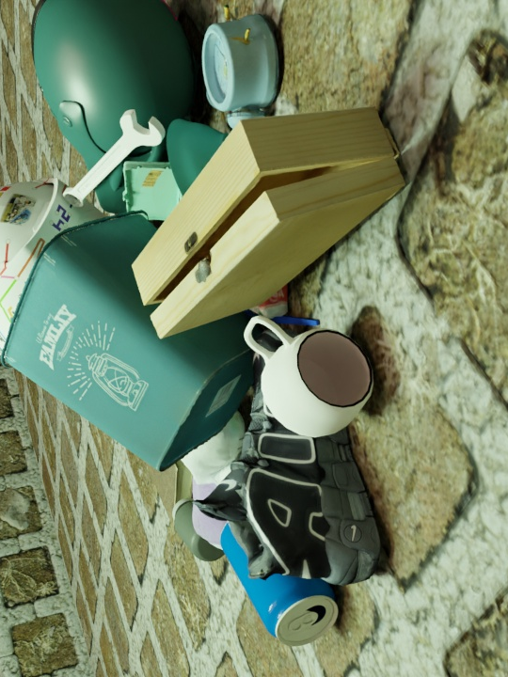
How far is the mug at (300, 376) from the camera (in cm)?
75.3
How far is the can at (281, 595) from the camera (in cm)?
92.6
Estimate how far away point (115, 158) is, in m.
0.988
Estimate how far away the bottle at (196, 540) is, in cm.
121.1
